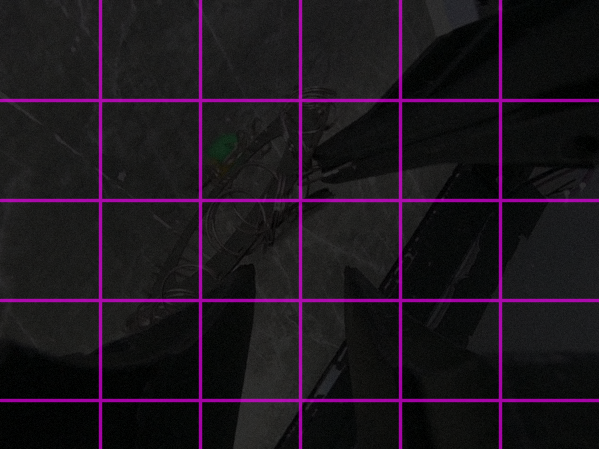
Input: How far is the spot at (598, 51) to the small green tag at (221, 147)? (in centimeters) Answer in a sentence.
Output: That's roughly 32.6 centimetres.
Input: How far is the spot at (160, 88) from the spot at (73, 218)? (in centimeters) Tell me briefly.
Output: Just about 14.1 centimetres.
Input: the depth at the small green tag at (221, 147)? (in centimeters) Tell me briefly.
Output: 38.8 centimetres from the camera.
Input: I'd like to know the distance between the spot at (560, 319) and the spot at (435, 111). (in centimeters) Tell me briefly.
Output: ~47.2 centimetres
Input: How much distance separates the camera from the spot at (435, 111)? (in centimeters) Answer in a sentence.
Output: That's 12.3 centimetres.
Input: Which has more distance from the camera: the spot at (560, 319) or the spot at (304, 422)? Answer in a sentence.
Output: The spot at (560, 319) is further away.
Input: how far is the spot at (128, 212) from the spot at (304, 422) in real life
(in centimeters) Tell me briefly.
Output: 24.4 centimetres
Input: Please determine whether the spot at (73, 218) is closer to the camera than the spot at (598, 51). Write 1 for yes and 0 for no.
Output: 0
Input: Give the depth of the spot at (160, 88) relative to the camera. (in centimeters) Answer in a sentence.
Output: The camera is 38.0 centimetres from the spot at (160, 88).
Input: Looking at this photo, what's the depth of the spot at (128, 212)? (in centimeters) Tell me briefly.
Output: 35.3 centimetres from the camera.
